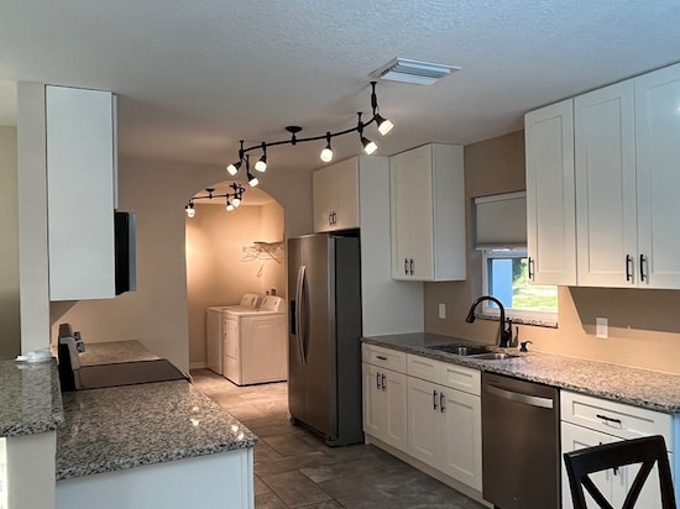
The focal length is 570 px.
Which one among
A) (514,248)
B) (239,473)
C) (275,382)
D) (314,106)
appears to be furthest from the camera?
(275,382)

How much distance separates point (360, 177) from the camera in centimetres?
480

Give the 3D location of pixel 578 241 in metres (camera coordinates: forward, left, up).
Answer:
(3.07, -1.30, 0.07)

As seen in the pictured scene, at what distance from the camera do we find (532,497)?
9.77ft

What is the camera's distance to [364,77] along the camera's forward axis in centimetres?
274

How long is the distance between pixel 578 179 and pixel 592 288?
2.30ft

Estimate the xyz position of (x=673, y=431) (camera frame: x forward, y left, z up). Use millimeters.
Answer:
(2308, -1380, -735)

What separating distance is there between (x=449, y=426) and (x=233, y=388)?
12.7 ft

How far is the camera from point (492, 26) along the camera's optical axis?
2165 millimetres

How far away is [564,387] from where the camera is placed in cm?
276

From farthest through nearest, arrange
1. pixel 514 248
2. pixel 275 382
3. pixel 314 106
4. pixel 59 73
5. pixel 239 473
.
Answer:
pixel 275 382, pixel 514 248, pixel 314 106, pixel 59 73, pixel 239 473

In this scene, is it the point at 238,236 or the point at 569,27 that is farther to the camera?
the point at 238,236

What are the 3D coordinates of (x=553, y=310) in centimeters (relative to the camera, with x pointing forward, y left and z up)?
(375, -142, -37)

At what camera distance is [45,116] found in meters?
2.83

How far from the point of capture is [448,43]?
2.33 metres

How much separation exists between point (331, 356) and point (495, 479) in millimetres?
1801

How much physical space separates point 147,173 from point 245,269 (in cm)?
375

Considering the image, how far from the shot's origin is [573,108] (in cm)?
308

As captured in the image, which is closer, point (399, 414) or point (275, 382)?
point (399, 414)

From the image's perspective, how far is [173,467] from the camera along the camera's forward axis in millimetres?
2084

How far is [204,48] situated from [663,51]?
6.41 ft

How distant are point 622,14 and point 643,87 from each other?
78 centimetres
